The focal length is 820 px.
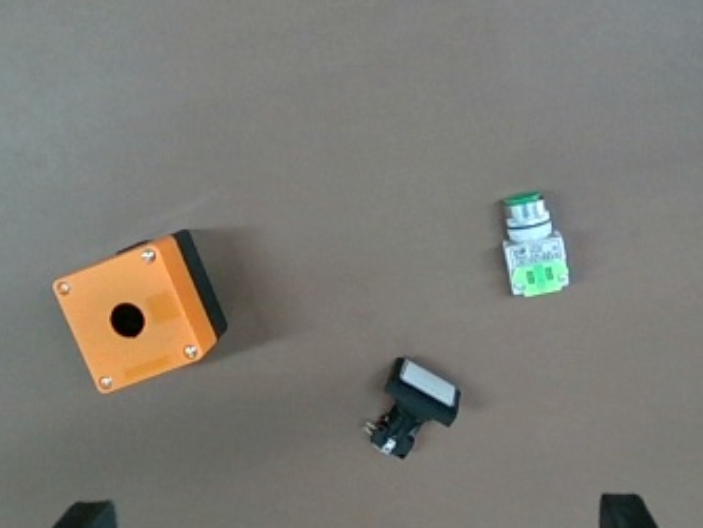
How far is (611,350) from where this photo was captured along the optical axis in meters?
0.55

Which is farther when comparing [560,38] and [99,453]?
[99,453]

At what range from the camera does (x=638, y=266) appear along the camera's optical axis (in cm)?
53.5

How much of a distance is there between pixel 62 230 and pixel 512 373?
32.3 centimetres

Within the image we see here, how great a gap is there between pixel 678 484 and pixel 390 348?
0.22 metres

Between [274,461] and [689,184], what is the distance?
343 mm

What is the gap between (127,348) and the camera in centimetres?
51.6

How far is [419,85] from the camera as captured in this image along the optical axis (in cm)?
52.6

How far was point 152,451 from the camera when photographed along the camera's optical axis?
0.60 m

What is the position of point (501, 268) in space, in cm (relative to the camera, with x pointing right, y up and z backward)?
(10.2, -0.2, -54.5)

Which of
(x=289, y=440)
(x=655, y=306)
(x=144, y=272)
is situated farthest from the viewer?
(x=289, y=440)

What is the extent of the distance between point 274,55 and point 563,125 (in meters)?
0.19

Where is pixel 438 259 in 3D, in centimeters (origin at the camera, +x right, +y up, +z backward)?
(5.9, 0.3, -54.9)

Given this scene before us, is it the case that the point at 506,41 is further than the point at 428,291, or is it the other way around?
the point at 428,291

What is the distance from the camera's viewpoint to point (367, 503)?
23.27 inches

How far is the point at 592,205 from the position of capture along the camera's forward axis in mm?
530

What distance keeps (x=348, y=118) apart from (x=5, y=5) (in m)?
0.24

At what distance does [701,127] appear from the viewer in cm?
51.2

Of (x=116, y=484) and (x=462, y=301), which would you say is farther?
(x=116, y=484)

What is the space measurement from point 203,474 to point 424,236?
233 millimetres

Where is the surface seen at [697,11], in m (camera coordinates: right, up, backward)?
(0.222, 0.162, -0.497)

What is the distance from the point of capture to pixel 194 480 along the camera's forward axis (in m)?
0.60

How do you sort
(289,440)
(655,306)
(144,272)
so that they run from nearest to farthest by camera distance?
(144,272) → (655,306) → (289,440)
